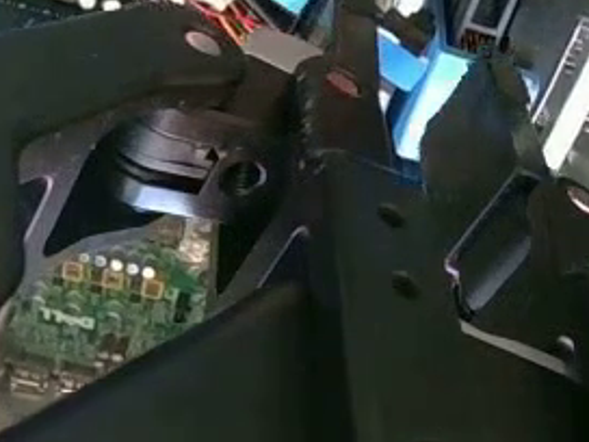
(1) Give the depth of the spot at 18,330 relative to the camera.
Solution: Approximately 43.5 cm.
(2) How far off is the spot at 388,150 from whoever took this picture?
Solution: Approximately 10.8 cm.
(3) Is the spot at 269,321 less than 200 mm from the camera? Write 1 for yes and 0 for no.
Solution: 1
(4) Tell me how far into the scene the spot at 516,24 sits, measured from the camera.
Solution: Approximately 16.2 cm.
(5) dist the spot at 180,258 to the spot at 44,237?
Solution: Approximately 30.0 cm.
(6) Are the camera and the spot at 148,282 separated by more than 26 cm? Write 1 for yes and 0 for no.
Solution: 1
